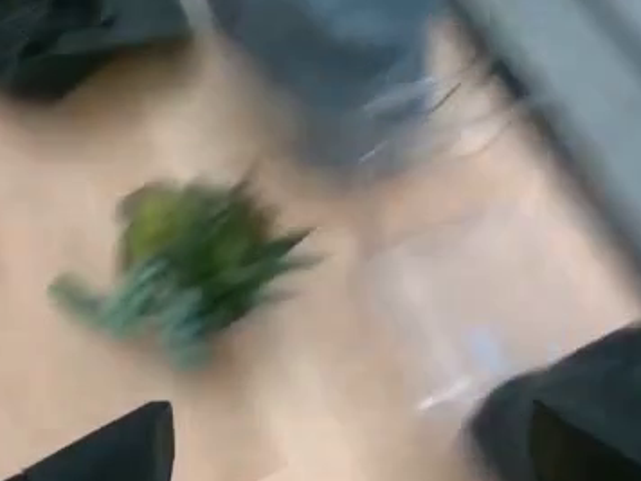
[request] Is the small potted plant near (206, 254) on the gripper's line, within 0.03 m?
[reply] no
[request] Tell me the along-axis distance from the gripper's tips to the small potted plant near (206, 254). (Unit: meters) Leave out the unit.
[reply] 0.236
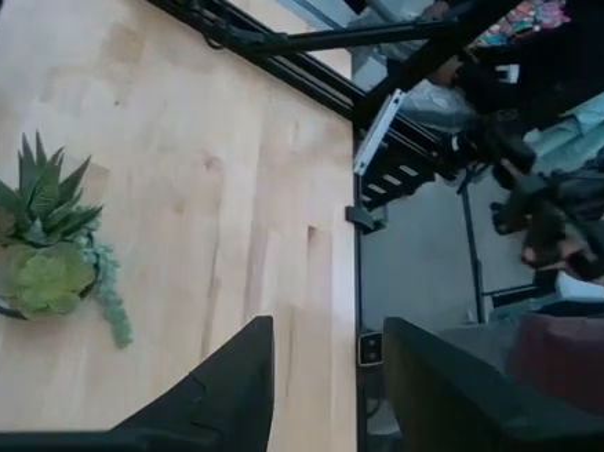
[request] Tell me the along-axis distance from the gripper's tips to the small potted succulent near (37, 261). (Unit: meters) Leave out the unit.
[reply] 0.230
